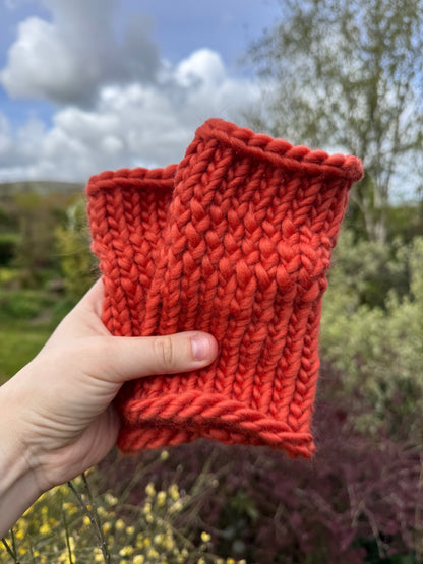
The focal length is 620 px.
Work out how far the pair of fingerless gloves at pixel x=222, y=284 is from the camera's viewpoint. 0.320 m.
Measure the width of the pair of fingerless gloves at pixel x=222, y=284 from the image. 0.117 m.
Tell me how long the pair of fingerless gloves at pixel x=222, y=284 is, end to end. 0.165 m.
